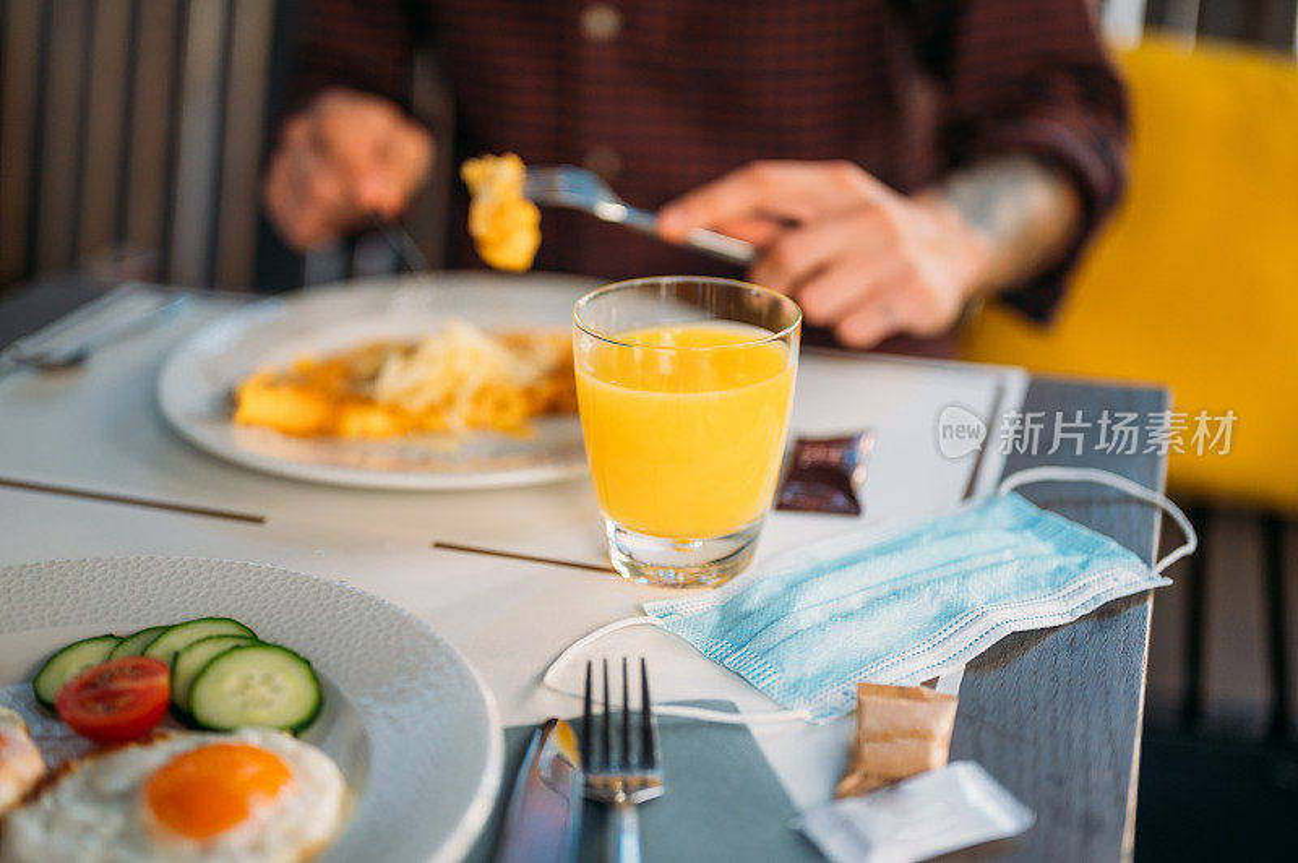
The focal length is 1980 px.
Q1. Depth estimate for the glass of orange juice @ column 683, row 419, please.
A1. About 72.7 centimetres

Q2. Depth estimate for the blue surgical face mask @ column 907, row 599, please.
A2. About 72.7 centimetres

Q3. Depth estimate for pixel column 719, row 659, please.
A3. About 69.1 centimetres

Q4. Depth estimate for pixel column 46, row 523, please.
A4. About 78.9 centimetres

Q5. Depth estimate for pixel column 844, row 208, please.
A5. About 95.6 centimetres

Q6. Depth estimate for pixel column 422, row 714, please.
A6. About 62.3 centimetres

